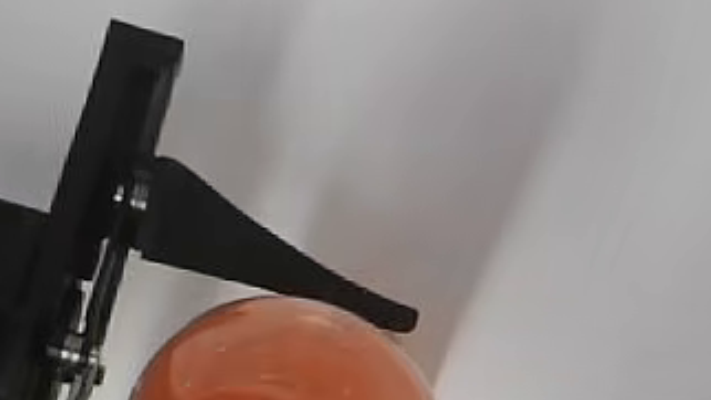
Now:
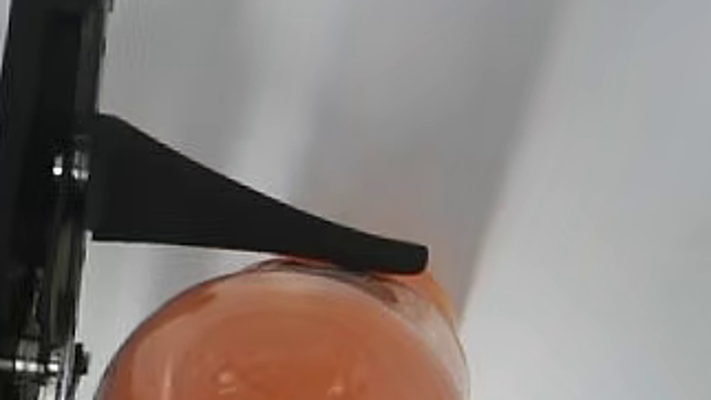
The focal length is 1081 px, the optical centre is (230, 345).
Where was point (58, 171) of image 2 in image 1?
[119, 198]
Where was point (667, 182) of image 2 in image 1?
[624, 300]
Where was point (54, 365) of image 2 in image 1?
[92, 358]
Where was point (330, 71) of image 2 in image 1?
[344, 160]
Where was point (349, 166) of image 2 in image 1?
[349, 245]
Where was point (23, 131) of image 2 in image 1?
[95, 161]
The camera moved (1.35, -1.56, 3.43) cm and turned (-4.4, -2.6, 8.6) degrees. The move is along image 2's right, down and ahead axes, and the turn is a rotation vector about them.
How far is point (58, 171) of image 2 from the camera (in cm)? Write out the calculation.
Same point in image 1: (119, 198)
Lens distortion: small
With the camera's turn undone = (119, 198) rotated by (4.4, 2.6, -8.6) degrees = (140, 128)
Parallax in x = 140 − 58 = 82 px
Pixels from centre = 140 − 230 = -90 px
Depth = (focal length × move right − pixels from centre × move ahead) ÷ parallax = (1081 × 1.35 − (-90) × 3.43) ÷ 82 = (1459.35 − (-308.7)) ÷ 82 = 1768.05 ÷ 82 = 21.6 cm
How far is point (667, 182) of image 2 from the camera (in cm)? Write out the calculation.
Same point in image 1: (624, 300)
Lens distortion: small
With the camera's turn undone = (624, 300) rotated by (4.4, 2.6, -8.6) degrees = (666, 151)
Parallax in y = 151 − 182 = -31 px
Pixels from centre = 151 − 345 = -194 px
Depth = (focal length × move down − pixels from centre × move ahead) ÷ parallax = (1081 × (-1.56) − (-194) × 3.43) ÷ (-31) = (-1686.36 − (-665.42)) ÷ (-31) = -1020.94 ÷ (-31) = 32.9 cm
